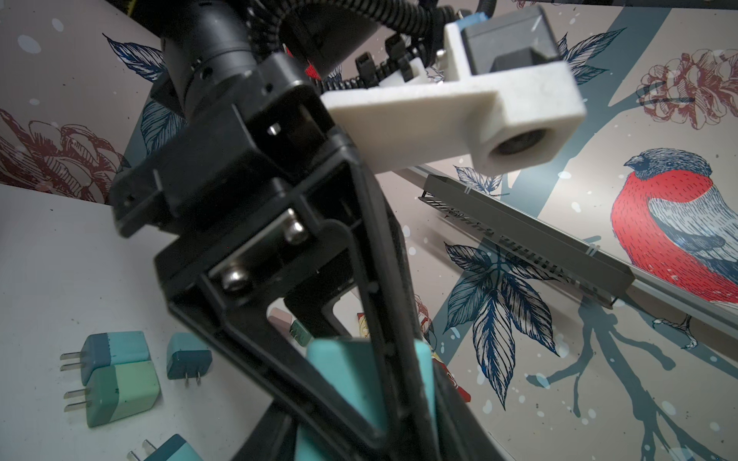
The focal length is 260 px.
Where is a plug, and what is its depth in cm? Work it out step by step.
Position in the image: (121, 389)
Endpoints: (102, 367), (118, 418)
Size in pixels = √((118 - 102)² + (418 - 367)²) = 53 px
Real size ≈ 4.7 cm
Distance = focal length · real size / size in pixels = 260 · 4.7 / 53 = 23.1 cm
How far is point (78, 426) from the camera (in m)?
0.22
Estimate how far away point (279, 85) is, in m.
0.06
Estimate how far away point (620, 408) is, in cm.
49.0
